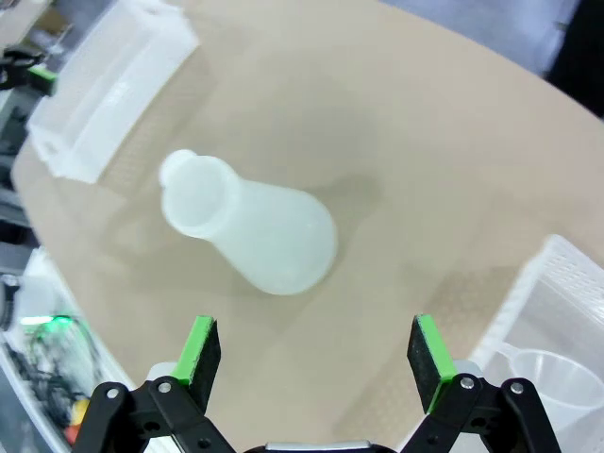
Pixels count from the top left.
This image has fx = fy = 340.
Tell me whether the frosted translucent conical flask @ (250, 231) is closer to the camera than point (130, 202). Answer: yep
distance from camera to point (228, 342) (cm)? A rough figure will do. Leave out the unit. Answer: 34
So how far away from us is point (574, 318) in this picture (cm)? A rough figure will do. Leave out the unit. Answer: 25
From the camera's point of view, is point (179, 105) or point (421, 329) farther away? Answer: point (179, 105)
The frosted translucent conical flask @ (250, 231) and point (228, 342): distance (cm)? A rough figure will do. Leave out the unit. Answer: 18
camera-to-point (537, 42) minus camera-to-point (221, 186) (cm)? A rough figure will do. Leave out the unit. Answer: 106
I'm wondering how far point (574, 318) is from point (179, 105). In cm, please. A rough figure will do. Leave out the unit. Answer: 53
